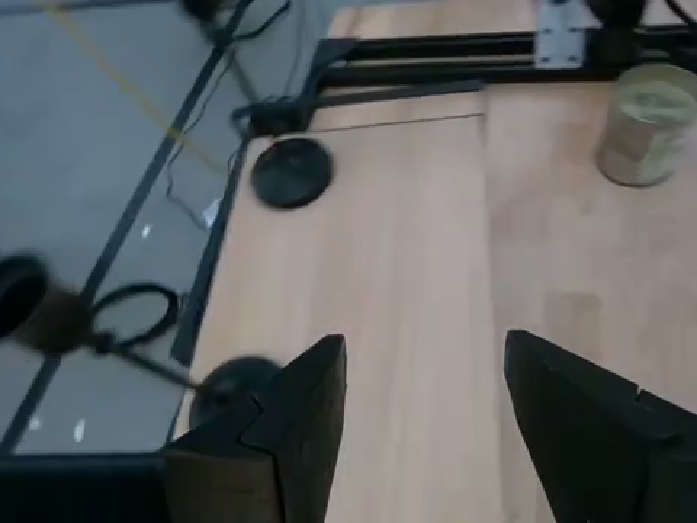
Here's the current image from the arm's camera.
With the spot at <612, 161> set to zero depth, the spot at <179, 223> sits at 132 cm.
With the spot at <325, 268> set to zero depth, the spot at <619, 103> sits at 9 cm.
With the spot at <673, 50> set to zero depth, the spot at <23, 240> sits at 142 cm.
With the black disc located at <291, 172> set to zero depth, the spot at <12, 125> sits at 202 cm.
Measured in 3D, the distance from the spot at <179, 223> to the black disc located at <291, 172> is 152 cm.
